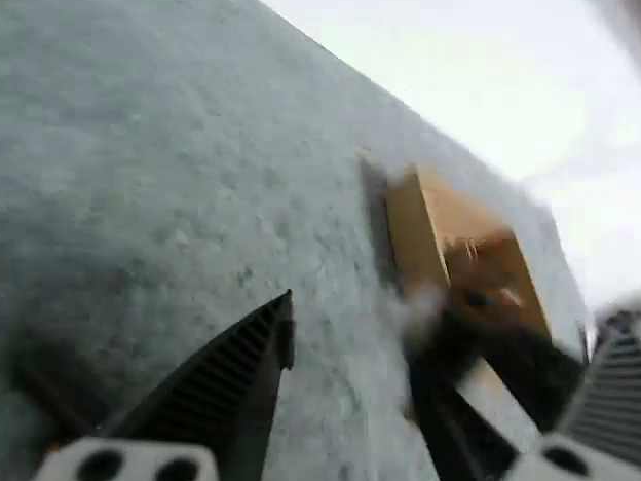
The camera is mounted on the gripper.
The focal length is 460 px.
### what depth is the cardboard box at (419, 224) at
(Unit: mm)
About 356 mm from the camera.

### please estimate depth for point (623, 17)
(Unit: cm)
Estimated at 53 cm.

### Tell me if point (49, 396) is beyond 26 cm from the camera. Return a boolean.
False

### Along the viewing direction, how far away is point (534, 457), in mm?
Looks like 71 mm.

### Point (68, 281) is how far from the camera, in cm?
19 cm from the camera.

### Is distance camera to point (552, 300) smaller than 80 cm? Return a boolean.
True

